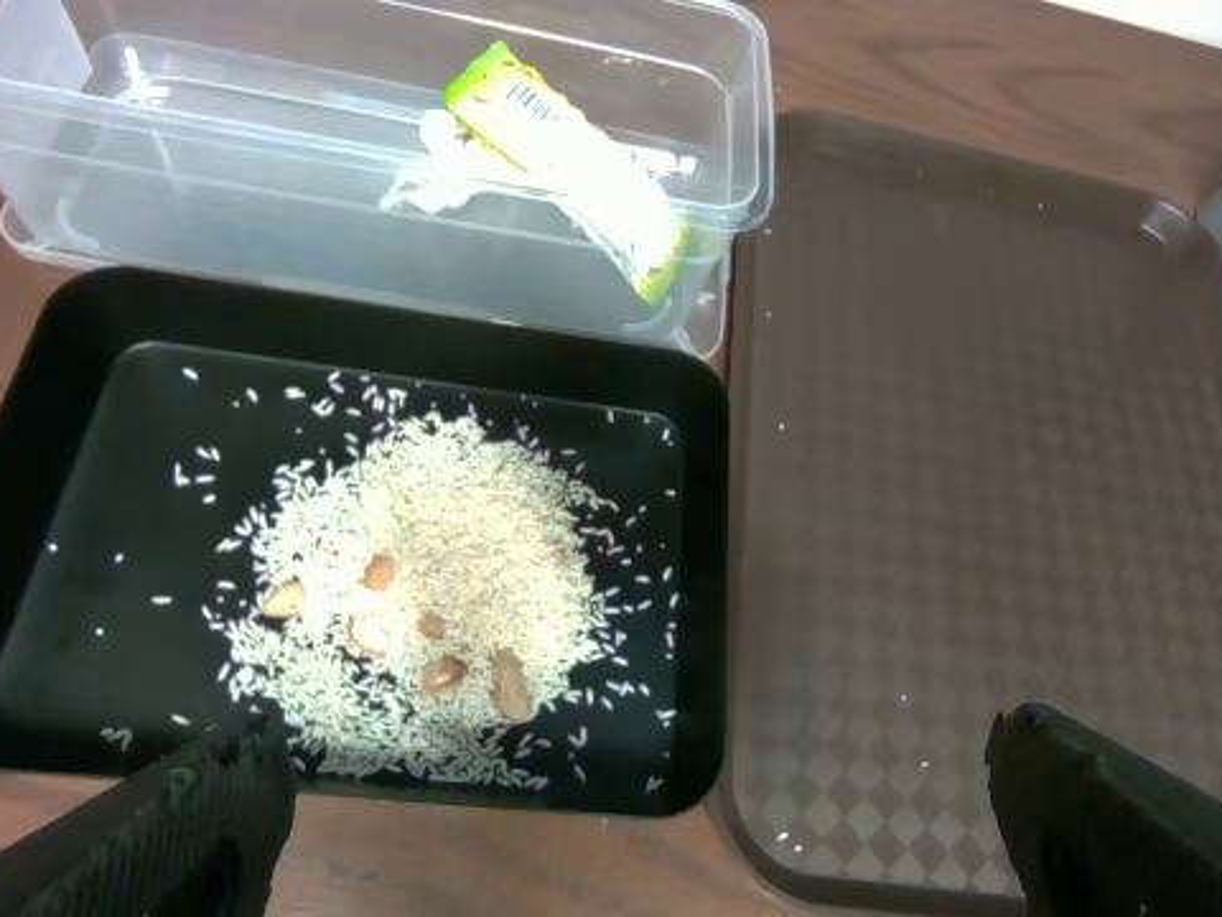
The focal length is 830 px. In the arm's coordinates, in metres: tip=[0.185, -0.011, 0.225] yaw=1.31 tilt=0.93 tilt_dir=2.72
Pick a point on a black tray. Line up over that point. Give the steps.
Black tray: at (77, 538)
Where the gripper would land: (499, 826)
Gap right in the picture ≈ -0.168 m
Gap up in the picture ≈ 0.098 m
Picture right, in the arm's axes = (cos(yaw), sin(yaw)) = (cos(1.31), sin(1.31)) = (0.258, 0.966)
Picture up, in the arm's axes = (-sin(yaw), cos(yaw)) = (-0.966, 0.258)
Move = gap right * picture right + gap up * picture up = -0.168 * (0.258, 0.966) + 0.098 * (-0.966, 0.258) = (-0.138, -0.137) m
New position = tip + move = (0.185, -0.011) + (-0.138, -0.137) = (0.047, -0.148) m
Length of the move = sqrt((-0.138)^2 + (-0.137)^2) = 0.194 m
Lined up already (within 0.02 m)? 0.194 >= 0.02, so no
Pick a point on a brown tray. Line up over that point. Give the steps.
Brown tray: at (1017, 536)
Where the gripper would land: (499, 826)
Gap right in the picture ≈ 0.235 m
Gap up in the picture ≈ 0.130 m
Picture right, in the arm's axes = (cos(yaw), sin(yaw)) = (cos(1.31), sin(1.31)) = (0.258, 0.966)
Picture up, in the arm's axes = (-sin(yaw), cos(yaw)) = (-0.966, 0.258)
Move = gap right * picture right + gap up * picture up = 0.235 * (0.258, 0.966) + 0.130 * (-0.966, 0.258) = (-0.065, 0.261) m
New position = tip + move = (0.185, -0.011) + (-0.065, 0.261) = (0.120, 0.250) m
Length of the move = sqrt((-0.065)^2 + 0.261^2) = 0.269 m
Lined up already (within 0.02 m)? 0.269 >= 0.02, so no
